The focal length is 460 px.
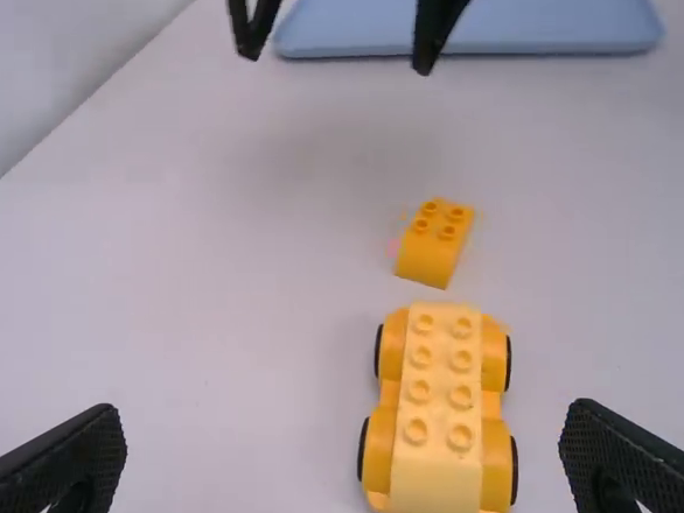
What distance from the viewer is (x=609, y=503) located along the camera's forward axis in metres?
0.08

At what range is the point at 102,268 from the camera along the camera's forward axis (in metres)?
0.30

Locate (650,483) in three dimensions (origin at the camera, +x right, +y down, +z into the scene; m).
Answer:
(0.047, 0.035, 0.068)

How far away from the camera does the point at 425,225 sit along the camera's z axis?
0.27m

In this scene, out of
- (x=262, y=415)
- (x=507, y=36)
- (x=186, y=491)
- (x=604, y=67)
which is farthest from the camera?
(x=507, y=36)

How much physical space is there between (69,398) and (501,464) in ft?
0.71

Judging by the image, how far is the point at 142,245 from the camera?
314 mm

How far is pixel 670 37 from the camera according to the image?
1.412ft

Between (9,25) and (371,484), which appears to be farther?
(9,25)

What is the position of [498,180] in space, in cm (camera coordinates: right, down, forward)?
(11.0, -5.4, 32.0)

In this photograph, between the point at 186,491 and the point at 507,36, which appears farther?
the point at 507,36

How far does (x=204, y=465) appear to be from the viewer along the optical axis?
0.21 meters

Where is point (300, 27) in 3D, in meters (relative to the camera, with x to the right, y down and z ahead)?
(-0.048, -0.264, 0.525)

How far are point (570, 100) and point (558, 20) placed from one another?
143 millimetres

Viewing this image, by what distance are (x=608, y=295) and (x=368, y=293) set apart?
132 mm

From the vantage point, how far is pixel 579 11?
473 mm

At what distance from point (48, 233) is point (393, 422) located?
0.30 metres

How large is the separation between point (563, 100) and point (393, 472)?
342 mm

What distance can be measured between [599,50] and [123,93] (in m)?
0.47

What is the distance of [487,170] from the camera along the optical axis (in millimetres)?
329

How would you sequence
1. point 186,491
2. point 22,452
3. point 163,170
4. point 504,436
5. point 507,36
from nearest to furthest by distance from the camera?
1. point 22,452
2. point 504,436
3. point 186,491
4. point 163,170
5. point 507,36

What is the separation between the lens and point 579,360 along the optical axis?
0.731 ft

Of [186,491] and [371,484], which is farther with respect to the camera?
[186,491]
